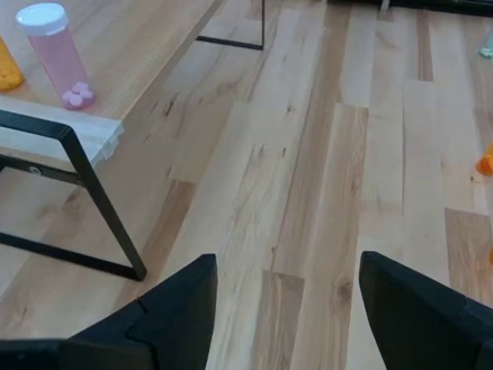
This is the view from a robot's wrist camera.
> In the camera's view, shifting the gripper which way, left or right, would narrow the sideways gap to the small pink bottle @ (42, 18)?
Left.
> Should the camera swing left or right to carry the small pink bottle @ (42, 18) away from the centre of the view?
Right.
